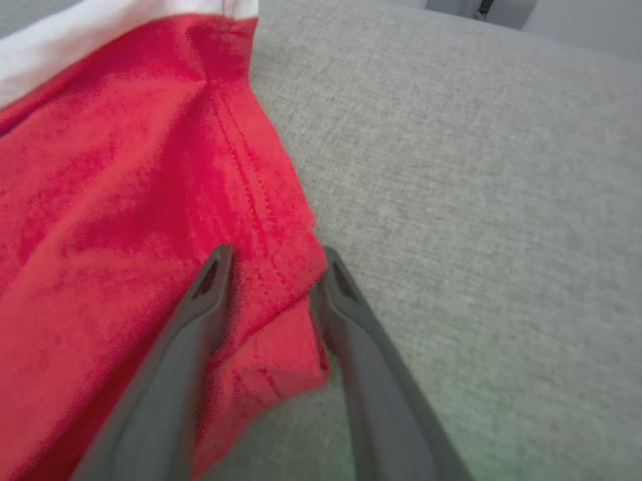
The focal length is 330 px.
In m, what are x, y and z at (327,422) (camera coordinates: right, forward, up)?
(0.002, 0.094, -0.052)

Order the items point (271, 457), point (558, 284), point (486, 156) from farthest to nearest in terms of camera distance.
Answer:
point (486, 156) → point (558, 284) → point (271, 457)

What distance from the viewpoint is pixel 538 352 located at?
10.9 cm

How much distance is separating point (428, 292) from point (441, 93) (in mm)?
102

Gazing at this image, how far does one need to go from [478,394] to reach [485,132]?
0.109 meters

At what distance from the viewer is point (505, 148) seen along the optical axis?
0.149 metres

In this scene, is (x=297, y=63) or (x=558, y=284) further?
(x=297, y=63)

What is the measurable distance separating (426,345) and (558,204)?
8.2 cm

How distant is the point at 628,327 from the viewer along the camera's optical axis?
4.62 inches

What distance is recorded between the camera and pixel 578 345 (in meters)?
0.112

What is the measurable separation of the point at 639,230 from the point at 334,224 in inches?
4.67

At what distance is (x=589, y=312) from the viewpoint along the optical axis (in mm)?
118

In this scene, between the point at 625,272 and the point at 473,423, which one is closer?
the point at 473,423

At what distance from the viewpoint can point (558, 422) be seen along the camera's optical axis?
0.332ft

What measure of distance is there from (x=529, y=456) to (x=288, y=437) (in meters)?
0.067

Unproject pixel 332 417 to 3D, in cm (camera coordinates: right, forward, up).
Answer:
(0.3, 9.4, -5.0)

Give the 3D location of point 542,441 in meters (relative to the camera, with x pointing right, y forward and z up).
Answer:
(0.062, 0.098, -0.057)

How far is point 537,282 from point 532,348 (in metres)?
0.023

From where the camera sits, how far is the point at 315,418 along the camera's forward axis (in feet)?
0.308

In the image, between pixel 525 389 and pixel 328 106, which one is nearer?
pixel 525 389

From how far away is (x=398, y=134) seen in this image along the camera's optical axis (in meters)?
0.147

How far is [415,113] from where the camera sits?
0.154m

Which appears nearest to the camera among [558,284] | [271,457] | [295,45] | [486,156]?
[271,457]
